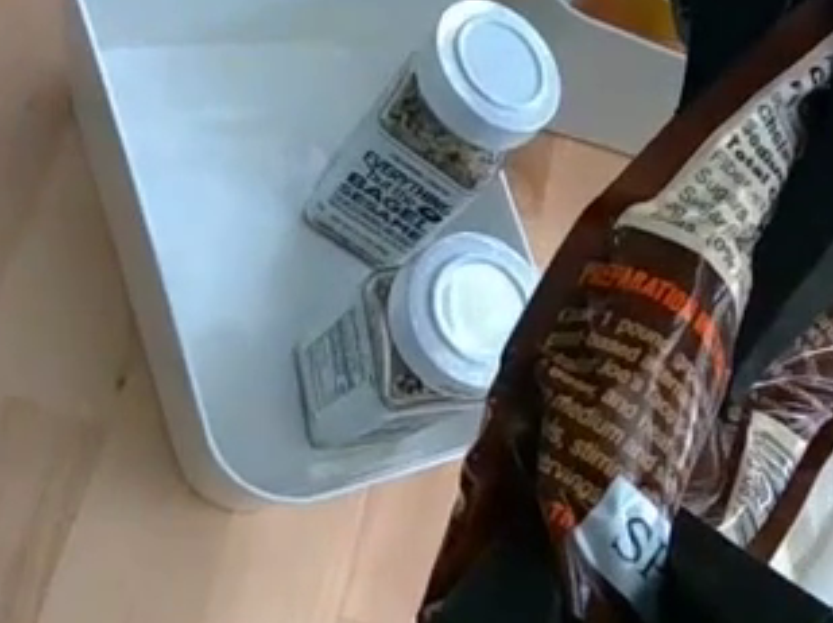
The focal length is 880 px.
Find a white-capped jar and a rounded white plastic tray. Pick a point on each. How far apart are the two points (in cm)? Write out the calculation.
White-capped jar: at (467, 106), depth ≈ 25.8 cm
Rounded white plastic tray: at (241, 47), depth ≈ 34.9 cm
Difference across the image ≈ 10.9 cm
Depth difference = 34.9 - 25.8 = 9.1 cm
Straight-line distance = √(difference across the image² + depth difference²) = √(10.9² + 9.1²) = 14.2 cm
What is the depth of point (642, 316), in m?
0.095
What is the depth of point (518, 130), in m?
0.263
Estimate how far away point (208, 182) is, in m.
0.332
